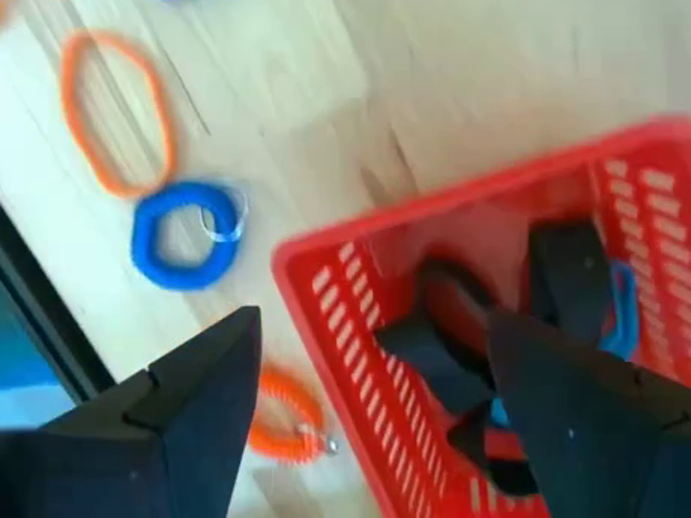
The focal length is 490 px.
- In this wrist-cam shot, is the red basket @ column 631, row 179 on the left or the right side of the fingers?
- Hmm, right.
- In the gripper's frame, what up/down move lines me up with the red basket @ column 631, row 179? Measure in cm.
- Go 2.3 cm up.
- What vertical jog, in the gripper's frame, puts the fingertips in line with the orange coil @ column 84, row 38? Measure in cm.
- The gripper should go 6.5 cm up.
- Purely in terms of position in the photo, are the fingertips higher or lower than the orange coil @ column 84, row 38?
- In the photo, the fingertips appear lower than the orange coil @ column 84, row 38.
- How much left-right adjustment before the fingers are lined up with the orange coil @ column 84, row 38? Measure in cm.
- That's 11.1 cm left.
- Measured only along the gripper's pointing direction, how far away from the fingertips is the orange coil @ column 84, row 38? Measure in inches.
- 4.5 in along the approach axis.
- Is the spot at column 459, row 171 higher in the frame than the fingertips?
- Yes.
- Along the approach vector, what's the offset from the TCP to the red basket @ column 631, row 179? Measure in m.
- About 0.048 m, forward only.
